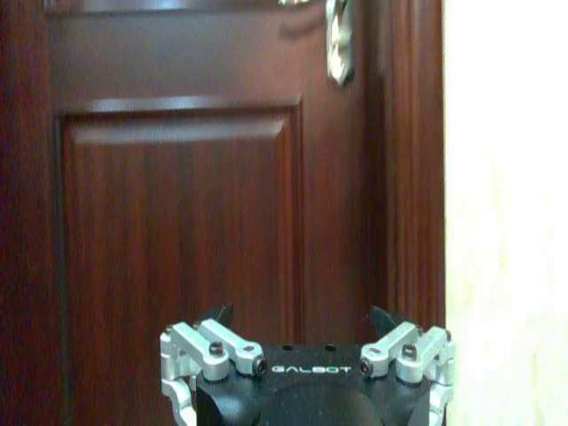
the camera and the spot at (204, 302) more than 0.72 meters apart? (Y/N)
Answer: N.
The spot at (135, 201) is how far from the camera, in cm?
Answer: 51.0 centimeters.
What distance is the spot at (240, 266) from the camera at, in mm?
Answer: 519 millimeters.
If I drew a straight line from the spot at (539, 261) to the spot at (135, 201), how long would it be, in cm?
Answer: 65.0 centimeters.
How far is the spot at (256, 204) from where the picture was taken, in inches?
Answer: 20.3 inches.
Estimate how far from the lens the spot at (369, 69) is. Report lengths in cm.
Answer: 48.3 centimeters.
